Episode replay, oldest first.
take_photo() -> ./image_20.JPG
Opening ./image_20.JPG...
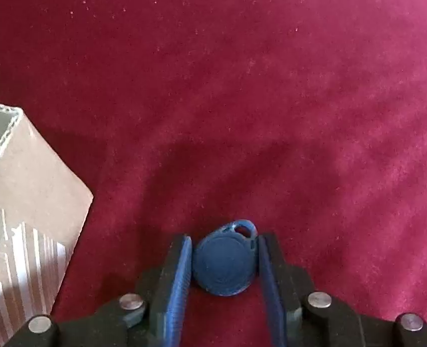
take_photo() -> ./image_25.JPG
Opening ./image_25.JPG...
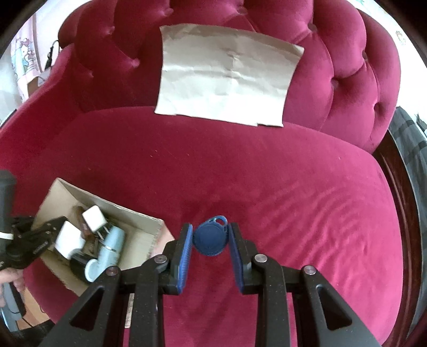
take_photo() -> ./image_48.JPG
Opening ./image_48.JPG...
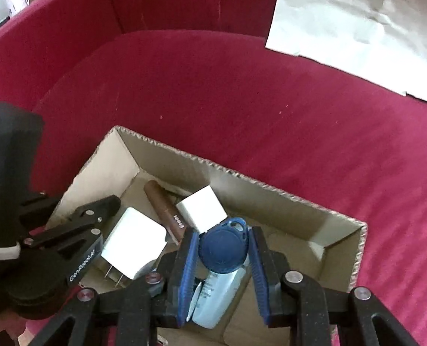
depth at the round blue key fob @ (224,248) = 117 millimeters
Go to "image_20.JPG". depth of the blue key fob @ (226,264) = 117 millimeters
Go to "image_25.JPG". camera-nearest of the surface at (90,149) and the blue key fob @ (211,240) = The blue key fob @ (211,240)
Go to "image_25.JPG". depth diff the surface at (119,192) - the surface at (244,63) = -40 millimeters
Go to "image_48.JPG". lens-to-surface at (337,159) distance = 219 millimeters
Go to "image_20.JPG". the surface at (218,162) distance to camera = 147 millimeters
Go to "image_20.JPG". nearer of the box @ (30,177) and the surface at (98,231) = The box @ (30,177)
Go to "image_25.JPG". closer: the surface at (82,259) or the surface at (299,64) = The surface at (82,259)
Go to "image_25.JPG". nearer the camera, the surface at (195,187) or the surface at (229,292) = The surface at (229,292)
